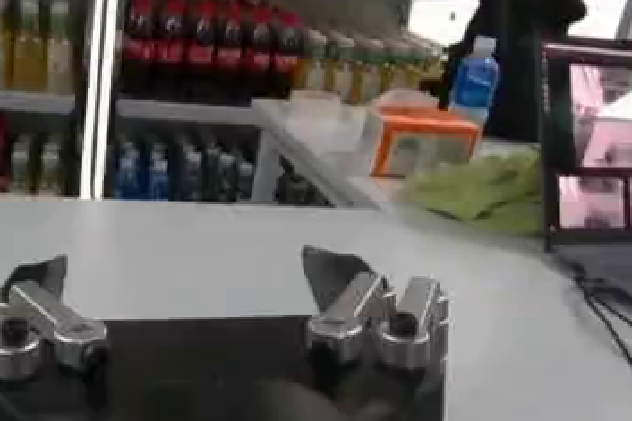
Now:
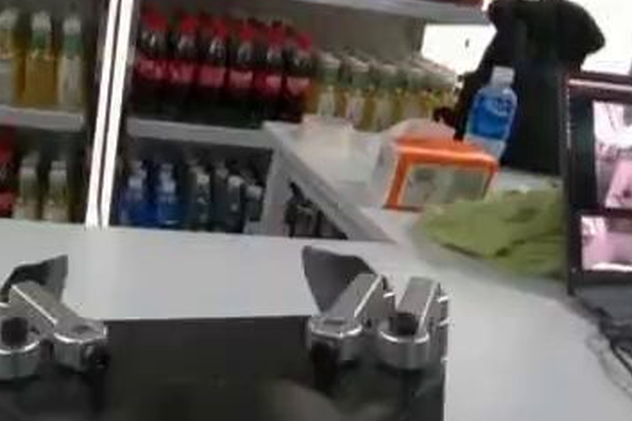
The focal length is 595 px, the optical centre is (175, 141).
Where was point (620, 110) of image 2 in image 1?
[596, 72]
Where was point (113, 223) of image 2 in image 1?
[106, 203]
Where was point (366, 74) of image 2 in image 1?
[353, 49]
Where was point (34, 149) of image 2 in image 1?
[26, 132]
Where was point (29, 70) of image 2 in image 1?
[18, 54]
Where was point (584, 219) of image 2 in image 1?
[561, 180]
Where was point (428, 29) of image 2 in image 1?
[414, 3]
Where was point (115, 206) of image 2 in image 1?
[108, 187]
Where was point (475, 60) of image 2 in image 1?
[460, 32]
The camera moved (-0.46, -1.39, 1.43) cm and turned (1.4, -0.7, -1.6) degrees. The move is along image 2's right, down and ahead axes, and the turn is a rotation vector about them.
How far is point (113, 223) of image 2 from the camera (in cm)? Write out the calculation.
Same point in image 1: (106, 203)
Lens distortion: small
With the camera's turn undone = (106, 203) rotated by (-1.4, 0.7, 1.6) degrees = (111, 216)
Parallax in y = 216 - 223 = -7 px, too small to triangulate
Depth ≈ 136.5 cm
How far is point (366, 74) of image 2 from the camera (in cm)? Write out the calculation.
Same point in image 1: (353, 49)
Lens distortion: small
With the camera's turn undone = (353, 49) rotated by (-1.4, 0.7, 1.6) degrees = (363, 69)
Parallax in y = 69 - 74 = -5 px, too small to triangulate
Depth ≈ 144.8 cm
